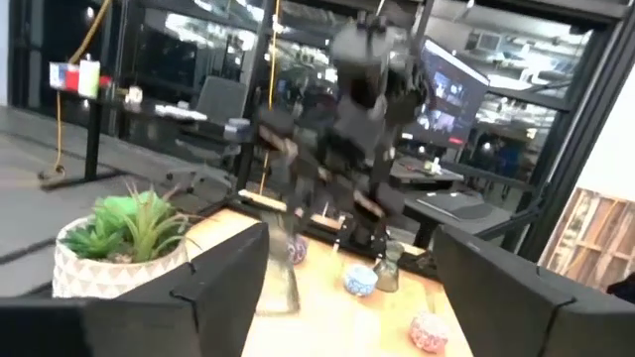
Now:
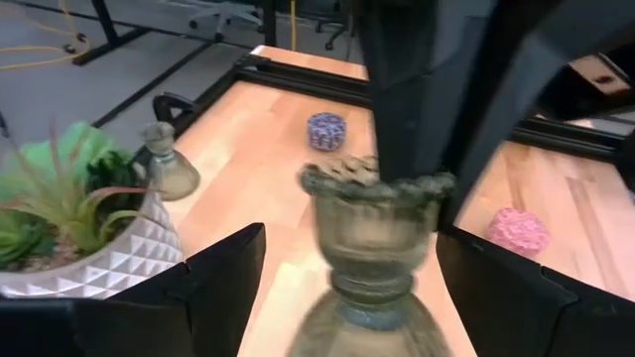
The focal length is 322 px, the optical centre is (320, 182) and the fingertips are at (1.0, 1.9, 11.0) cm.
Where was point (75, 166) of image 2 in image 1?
[150, 209]
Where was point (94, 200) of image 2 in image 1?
[161, 228]
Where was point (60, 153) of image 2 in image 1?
[140, 201]
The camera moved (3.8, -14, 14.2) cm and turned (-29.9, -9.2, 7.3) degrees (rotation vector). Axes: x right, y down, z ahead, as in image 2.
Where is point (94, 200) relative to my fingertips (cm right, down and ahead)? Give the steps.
In image 1: (161, 228)
Lens distortion: small
Corrected for the turn = (161, 228) rotated by (29.9, 9.2, -7.3) degrees = (212, 73)
Parallax in y = 73 − 200 = -127 px
Pixels from centre = 73 − 182 = -109 px
Depth = (focal length × move down − pixels from centre × move ahead) ÷ parallax = (322 × (-14) − (-109) × 14.2) ÷ (-127) = (-4508 − (-1547.8)) ÷ (-127) = -2960.2 ÷ (-127) = 23.3 cm
Right of the camera ≈ -16.5 cm
Down from the camera ≈ 1.4 cm
From the fingertips = (right, down, depth) − fingertips = (-16.5, 1.4, 23.3) − (1.0, 1.9, 11.0) = (-17.5, -0.5, 12.3) cm
If I closed now, would that point be between the fingertips? no
